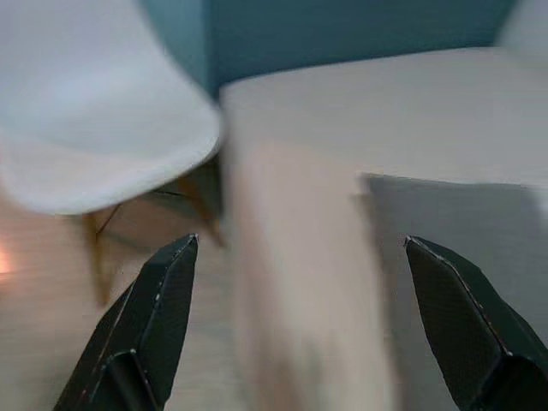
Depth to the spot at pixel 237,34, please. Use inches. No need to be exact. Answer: 33 inches
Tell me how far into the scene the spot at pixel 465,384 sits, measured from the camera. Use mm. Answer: 80 millimetres
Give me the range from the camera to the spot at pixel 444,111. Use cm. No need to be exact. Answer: 80 centimetres
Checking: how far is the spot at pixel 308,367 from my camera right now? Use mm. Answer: 410 millimetres
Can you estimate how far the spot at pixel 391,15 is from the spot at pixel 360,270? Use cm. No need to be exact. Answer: 70 centimetres
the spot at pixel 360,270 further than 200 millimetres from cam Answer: Yes
